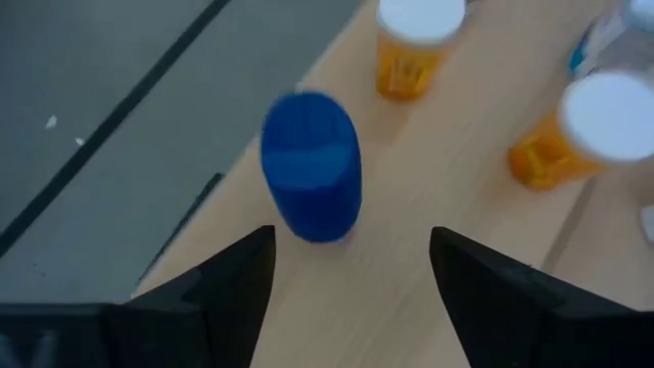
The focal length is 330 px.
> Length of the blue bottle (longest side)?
Best guess, 62 millimeters.
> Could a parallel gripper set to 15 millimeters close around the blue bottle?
nope
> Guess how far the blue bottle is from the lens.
123 millimeters from the camera.
